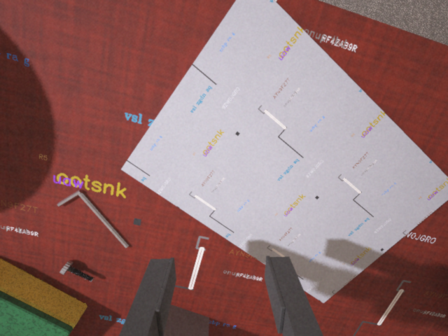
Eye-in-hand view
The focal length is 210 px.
What distance is there between the bolt at (74,271) and the hex key at (95,212)?
Options: 67 millimeters | 36 millimeters
67 millimeters
Depth estimate for the hex key at (95,212), please.
Options: 188 millimeters | 91 millimeters | 131 millimeters
188 millimeters
the camera and point (126,225) more than 90 millimeters apart?
Options: No | Yes
Yes
How far off is the sponge at (34,305) from the book at (286,153)?
Options: 144 millimeters | 479 millimeters | 263 millimeters | 872 millimeters
263 millimeters
Give the depth of the book at (286,153) relative to the camera.
Options: 455 millimeters | 168 millimeters | 277 millimeters
168 millimeters
